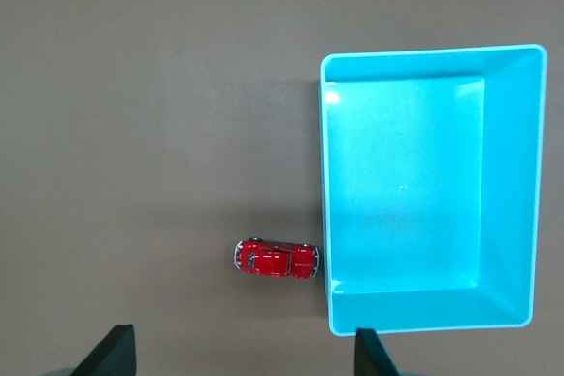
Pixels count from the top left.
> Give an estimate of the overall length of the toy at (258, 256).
11.5 centimeters
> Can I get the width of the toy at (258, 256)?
4.6 centimeters
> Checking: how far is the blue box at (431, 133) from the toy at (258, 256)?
28.5 centimeters
